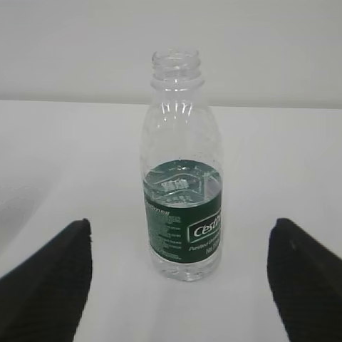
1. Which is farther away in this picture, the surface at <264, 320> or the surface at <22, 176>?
The surface at <22, 176>
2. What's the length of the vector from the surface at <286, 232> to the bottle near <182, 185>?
~0.148m
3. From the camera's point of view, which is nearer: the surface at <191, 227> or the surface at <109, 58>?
The surface at <191, 227>
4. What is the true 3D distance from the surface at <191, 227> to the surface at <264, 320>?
~0.087m
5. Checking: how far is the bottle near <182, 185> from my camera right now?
~0.249m
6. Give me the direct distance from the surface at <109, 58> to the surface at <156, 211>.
~0.358m
